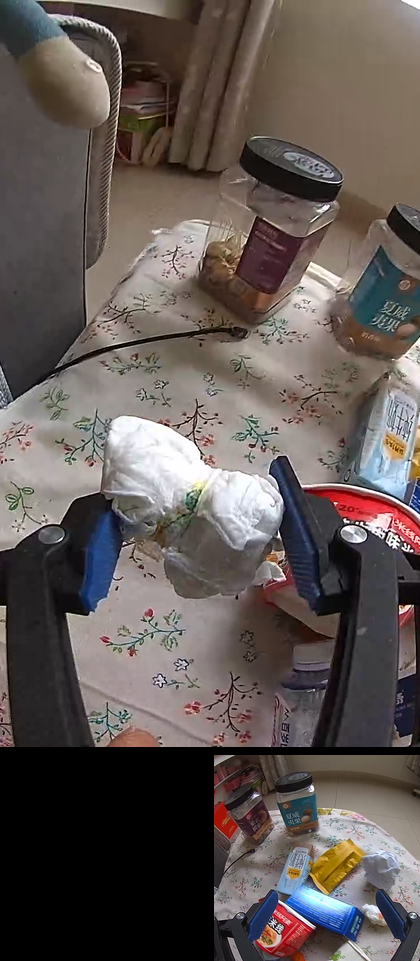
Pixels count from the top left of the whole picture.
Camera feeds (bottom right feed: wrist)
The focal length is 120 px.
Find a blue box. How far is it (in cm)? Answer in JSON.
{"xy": [326, 911], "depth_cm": 17.5}
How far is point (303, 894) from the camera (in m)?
0.20
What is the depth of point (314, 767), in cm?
110.2
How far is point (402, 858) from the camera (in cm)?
27.9
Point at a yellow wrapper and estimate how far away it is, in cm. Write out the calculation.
Location: (337, 864)
Endpoints: (315, 884), (355, 844)
Apparent span = √((355 - 315)² + (884 - 844)²) = 57 px
Physical span ≈ 12.9 cm
Distance = focal length · physical span / apparent span = 120 · 12.9 / 57 = 27.2 cm
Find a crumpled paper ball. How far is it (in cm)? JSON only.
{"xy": [383, 869], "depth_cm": 19.5}
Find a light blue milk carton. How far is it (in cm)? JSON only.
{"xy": [296, 870], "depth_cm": 23.3}
